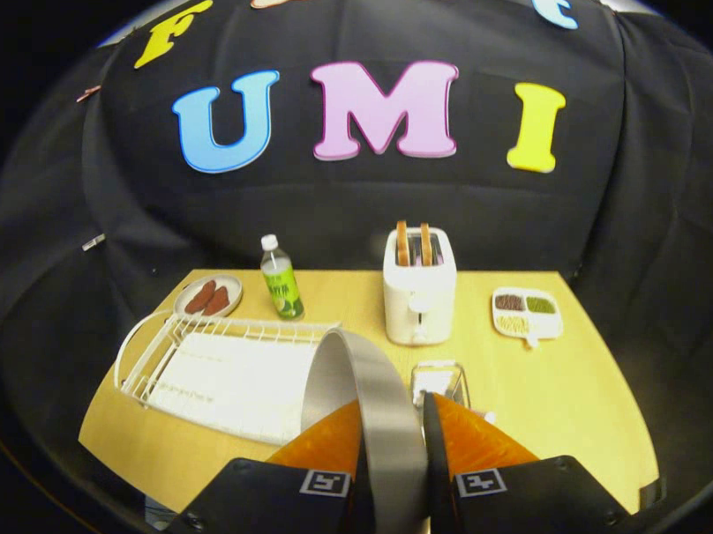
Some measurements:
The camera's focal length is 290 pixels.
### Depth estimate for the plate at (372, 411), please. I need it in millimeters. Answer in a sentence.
The plate at (372, 411) sits 99 millimeters from the camera.

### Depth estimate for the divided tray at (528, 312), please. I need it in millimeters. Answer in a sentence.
The divided tray at (528, 312) sits 515 millimeters from the camera.

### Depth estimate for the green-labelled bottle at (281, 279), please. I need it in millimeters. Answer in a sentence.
The green-labelled bottle at (281, 279) sits 544 millimeters from the camera.

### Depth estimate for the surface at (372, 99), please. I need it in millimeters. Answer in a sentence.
The surface at (372, 99) sits 585 millimeters from the camera.

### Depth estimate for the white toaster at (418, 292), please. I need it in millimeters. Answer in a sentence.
The white toaster at (418, 292) sits 438 millimeters from the camera.

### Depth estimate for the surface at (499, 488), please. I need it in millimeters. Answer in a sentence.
The surface at (499, 488) sits 47 millimeters from the camera.

